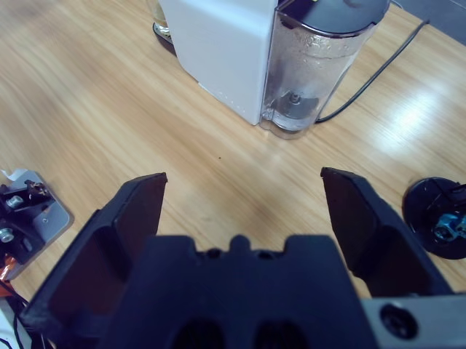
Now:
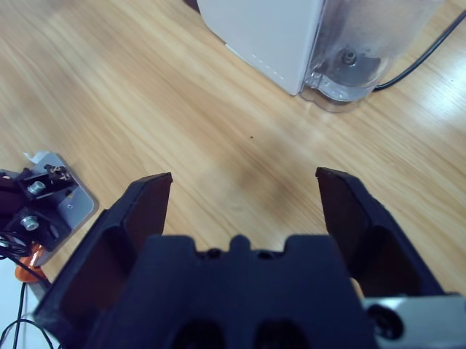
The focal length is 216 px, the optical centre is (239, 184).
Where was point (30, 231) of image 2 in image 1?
[4, 243]
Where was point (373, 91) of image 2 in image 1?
[316, 123]
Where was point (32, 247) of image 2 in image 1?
[5, 259]
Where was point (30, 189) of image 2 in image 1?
[8, 202]
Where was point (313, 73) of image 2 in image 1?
[267, 109]
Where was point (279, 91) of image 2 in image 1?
[242, 121]
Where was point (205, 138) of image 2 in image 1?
[179, 159]
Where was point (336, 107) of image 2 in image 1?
[288, 135]
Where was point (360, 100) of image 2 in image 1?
[305, 130]
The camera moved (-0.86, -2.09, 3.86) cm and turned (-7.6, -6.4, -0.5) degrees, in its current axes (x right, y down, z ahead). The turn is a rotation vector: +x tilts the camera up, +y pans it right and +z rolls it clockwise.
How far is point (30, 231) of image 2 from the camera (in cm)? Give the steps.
Same point in image 1: (4, 243)
Lens distortion: too large to triangulate
Depth by eye ~ 24.2 cm
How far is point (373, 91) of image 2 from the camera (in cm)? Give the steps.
Same point in image 1: (316, 123)
Lens distortion: small
Corrected for the turn = (316, 123) rotated by (7.6, 6.4, 0.5) degrees = (350, 88)
Shift in x = 350 - 373 = -23 px
Pixels from centre = 350 - 239 = 111 px
Depth = (focal length * move right - pixels from centre * move ahead) / shift = (216 * (-0.86) - 111 * 3.86) / (-23) = (-185.76 - 428.46) / (-23) = -614.22 / (-23) = 26.7 cm
